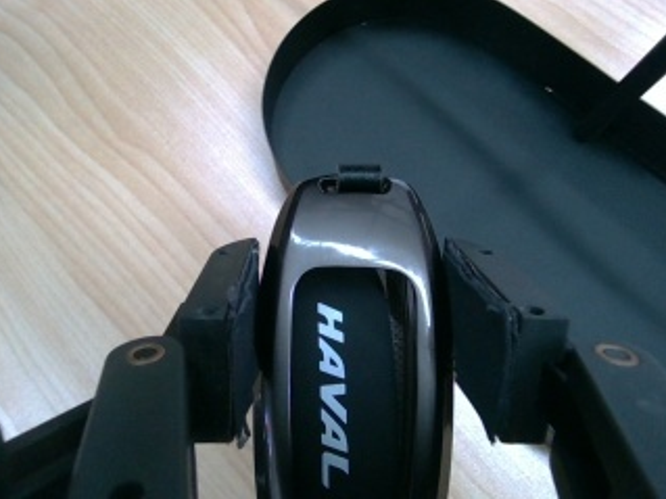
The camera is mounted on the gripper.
<question>In this picture, how far from the camera is the black car key at pixel x=353, y=343 (cm)?</question>
<answer>Roughly 8.6 cm</answer>
<question>How far is point x=21, y=76 from where the picture was taken (cm)?</question>
<answer>Roughly 26.8 cm</answer>
<question>Measure the tray floor at pixel x=518, y=155 to the black car key at pixel x=353, y=343, straight line. Measure in cm.</question>
<answer>Roughly 20.6 cm</answer>
<question>For point x=30, y=349 and point x=416, y=460, which is farther from the camera?</question>
<answer>Point x=30, y=349</answer>
<question>Tell me the distance from the camera to the tray floor at pixel x=518, y=155. Measure in cm.</question>
<answer>Roughly 25.3 cm</answer>
